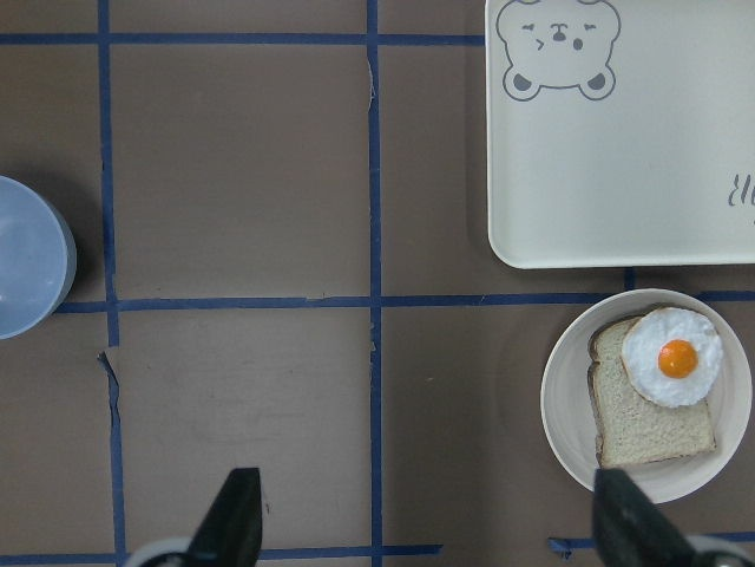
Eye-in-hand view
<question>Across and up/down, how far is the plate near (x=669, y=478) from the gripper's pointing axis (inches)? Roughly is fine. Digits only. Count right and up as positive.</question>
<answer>[+10, -6]</answer>
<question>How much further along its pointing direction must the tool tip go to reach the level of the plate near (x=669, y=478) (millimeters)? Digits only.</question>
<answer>334</answer>
